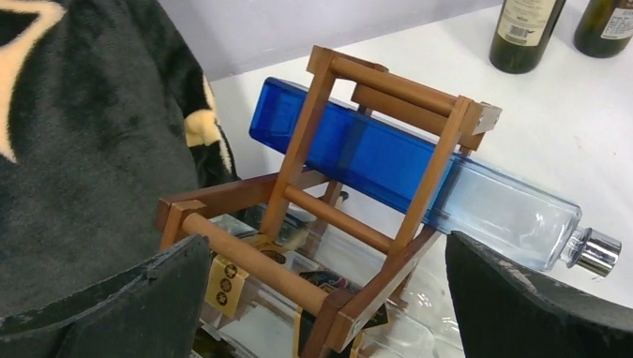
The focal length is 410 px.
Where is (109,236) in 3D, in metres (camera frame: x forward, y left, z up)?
(0.320, 0.161, -0.045)

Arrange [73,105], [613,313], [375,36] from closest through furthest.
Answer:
[613,313], [73,105], [375,36]

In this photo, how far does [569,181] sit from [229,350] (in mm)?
430

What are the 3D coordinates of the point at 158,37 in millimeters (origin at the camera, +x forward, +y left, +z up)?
(384, 146, 131)

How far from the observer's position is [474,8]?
0.71m

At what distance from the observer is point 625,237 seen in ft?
1.41

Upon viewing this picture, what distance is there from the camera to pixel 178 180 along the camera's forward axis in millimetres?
358

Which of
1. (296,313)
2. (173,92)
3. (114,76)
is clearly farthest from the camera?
(173,92)

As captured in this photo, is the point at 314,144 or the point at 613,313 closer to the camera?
the point at 613,313

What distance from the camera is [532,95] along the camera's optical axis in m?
0.56

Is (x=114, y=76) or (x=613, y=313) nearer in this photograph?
(x=613, y=313)

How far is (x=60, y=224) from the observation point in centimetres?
29.9

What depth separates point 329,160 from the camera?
34.7 centimetres

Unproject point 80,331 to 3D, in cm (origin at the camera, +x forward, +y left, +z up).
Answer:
(7.3, 4.2, -2.7)

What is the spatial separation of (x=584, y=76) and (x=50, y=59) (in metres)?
0.65

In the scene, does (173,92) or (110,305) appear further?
(173,92)

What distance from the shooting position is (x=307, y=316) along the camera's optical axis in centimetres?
23.6

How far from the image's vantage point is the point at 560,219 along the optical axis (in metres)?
0.28

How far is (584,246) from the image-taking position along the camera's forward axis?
10.78 inches

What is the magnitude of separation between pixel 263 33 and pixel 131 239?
16.24 inches

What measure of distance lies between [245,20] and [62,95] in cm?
37.1

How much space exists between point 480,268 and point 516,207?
0.678 feet

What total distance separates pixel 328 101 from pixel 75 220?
21.5cm
